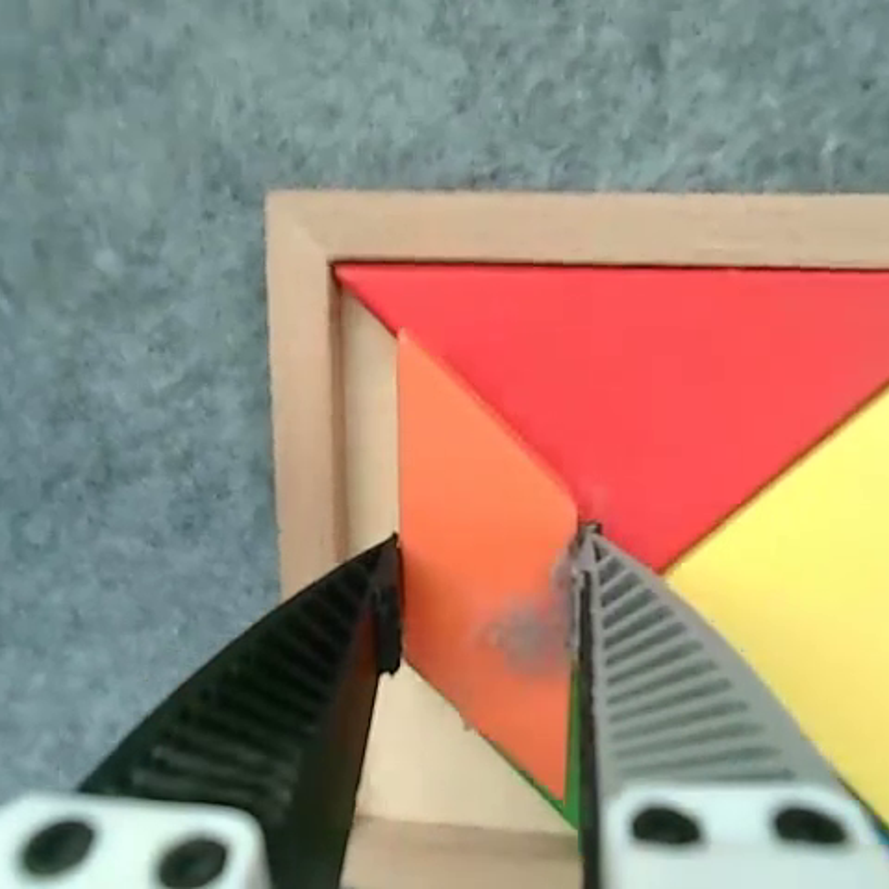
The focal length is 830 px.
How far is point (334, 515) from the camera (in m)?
0.136
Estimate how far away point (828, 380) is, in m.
0.121
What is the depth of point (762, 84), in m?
0.122
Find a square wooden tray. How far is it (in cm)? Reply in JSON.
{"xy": [447, 815], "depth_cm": 15.1}
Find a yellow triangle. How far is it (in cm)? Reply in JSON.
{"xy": [845, 582], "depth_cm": 12.8}
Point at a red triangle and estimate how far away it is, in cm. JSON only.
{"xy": [669, 388], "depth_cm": 12.4}
